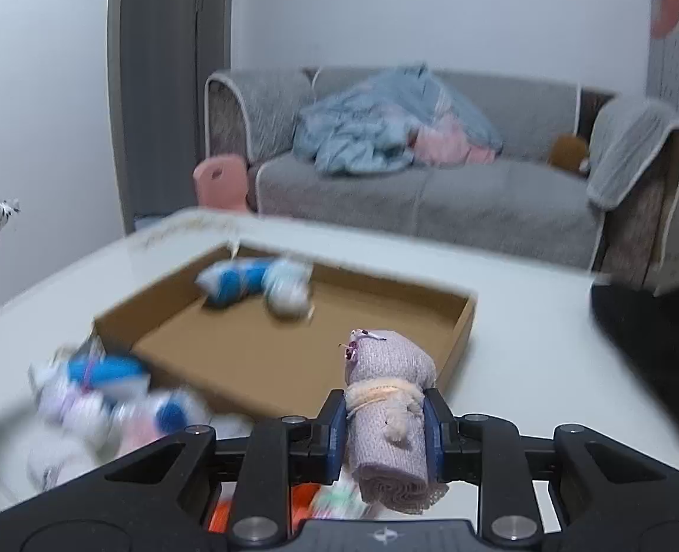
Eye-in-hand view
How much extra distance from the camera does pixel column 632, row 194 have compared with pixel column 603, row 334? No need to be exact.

about 2 feet

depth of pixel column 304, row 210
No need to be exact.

about 5 feet

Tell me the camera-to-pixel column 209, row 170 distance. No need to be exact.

about 4 feet

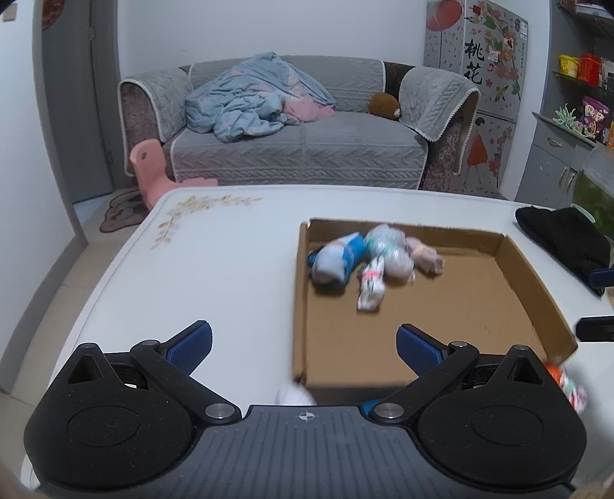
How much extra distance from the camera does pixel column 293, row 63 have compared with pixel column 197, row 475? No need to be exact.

about 4 feet

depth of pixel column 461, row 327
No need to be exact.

about 1 foot

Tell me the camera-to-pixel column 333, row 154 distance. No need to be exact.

about 4 feet

